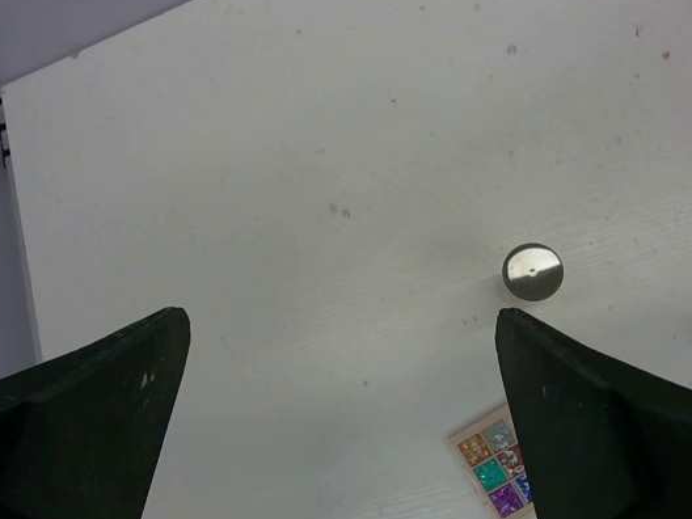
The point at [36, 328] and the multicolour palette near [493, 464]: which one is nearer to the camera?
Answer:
The multicolour palette near [493, 464]
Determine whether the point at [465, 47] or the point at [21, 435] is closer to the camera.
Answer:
The point at [21, 435]
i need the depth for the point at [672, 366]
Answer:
13.1 inches
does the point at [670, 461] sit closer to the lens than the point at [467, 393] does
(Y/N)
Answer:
Y
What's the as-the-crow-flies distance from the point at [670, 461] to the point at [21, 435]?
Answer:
3.7 inches
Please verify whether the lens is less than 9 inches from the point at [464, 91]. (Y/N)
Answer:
N
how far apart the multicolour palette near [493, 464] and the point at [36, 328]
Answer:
16.5 inches
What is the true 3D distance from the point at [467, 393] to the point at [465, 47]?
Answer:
10.4 inches
